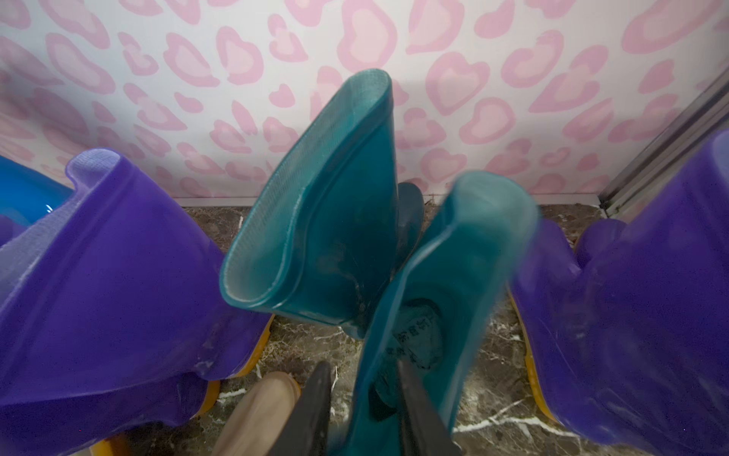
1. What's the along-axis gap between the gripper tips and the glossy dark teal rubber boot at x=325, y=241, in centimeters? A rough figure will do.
Around 8 centimeters forward.
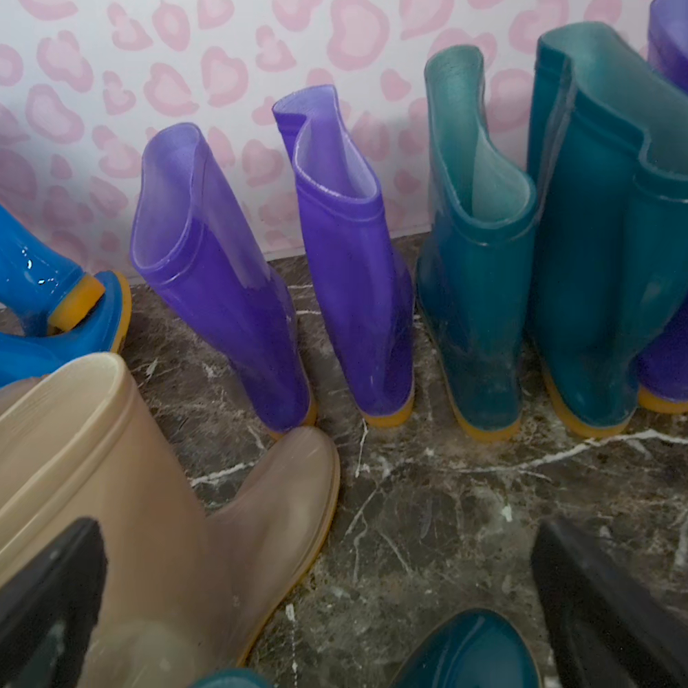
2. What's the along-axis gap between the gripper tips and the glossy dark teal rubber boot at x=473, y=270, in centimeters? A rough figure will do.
Around 16 centimeters forward.
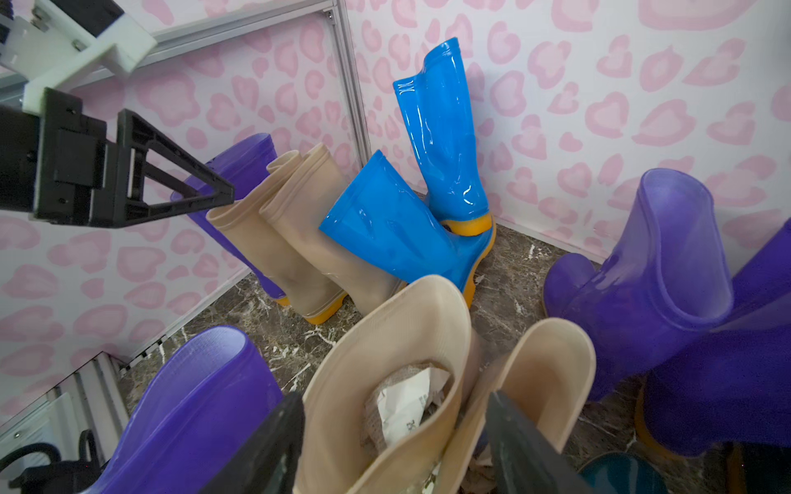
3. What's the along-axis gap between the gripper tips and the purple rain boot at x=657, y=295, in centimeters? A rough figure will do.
Around 10 centimeters forward.
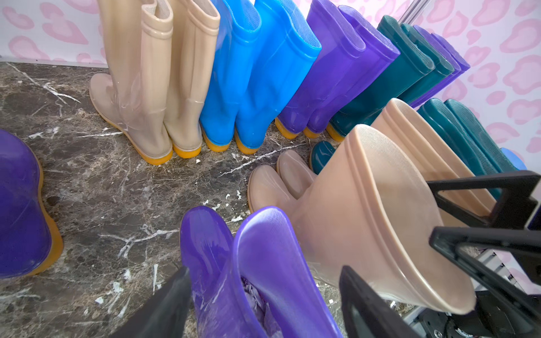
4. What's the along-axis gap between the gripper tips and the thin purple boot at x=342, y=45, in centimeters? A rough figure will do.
Around 32 centimeters forward.
